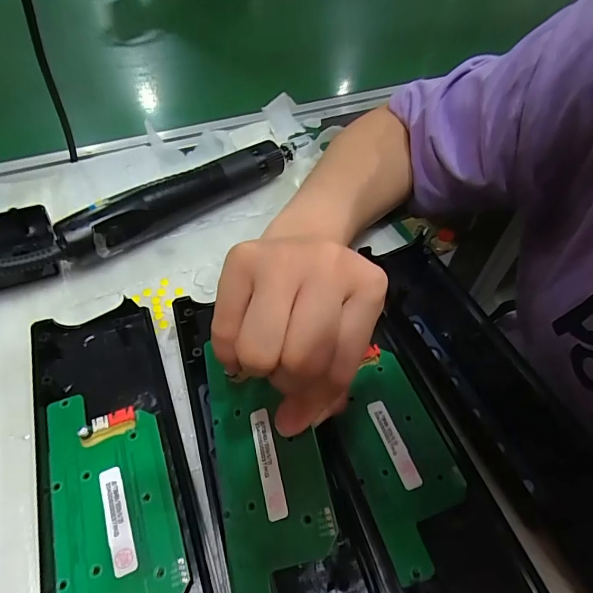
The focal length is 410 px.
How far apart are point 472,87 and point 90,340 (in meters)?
0.31

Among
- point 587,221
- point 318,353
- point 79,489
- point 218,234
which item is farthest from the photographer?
point 218,234

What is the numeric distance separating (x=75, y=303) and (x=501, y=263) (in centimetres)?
97.5

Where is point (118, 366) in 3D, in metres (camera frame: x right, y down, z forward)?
(-0.114, 0.045, 0.263)

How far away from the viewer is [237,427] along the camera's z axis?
0.680 ft

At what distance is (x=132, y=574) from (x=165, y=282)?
0.590 feet

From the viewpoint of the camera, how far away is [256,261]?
177mm

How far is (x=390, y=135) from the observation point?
32.6 centimetres

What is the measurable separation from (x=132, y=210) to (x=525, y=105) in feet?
0.89

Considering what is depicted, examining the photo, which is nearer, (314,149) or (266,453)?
(266,453)

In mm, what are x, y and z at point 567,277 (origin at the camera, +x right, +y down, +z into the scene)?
(172, -12, 262)

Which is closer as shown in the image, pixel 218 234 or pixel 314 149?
pixel 218 234

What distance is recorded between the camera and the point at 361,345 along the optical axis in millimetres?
176

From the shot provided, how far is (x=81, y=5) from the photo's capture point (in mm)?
724

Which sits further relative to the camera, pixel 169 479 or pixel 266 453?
pixel 169 479

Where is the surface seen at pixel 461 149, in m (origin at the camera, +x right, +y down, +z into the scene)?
(0.119, -0.107, 0.299)

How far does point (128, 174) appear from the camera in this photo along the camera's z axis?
37.3 cm

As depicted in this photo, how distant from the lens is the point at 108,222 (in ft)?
0.97

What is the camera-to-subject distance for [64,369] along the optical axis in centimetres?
25.3

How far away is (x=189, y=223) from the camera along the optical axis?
0.34 meters

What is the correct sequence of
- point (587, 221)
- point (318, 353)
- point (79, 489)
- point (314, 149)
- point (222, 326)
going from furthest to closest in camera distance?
point (314, 149) → point (587, 221) → point (79, 489) → point (222, 326) → point (318, 353)

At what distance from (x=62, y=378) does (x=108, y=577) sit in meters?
0.12

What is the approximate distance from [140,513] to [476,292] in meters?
1.07
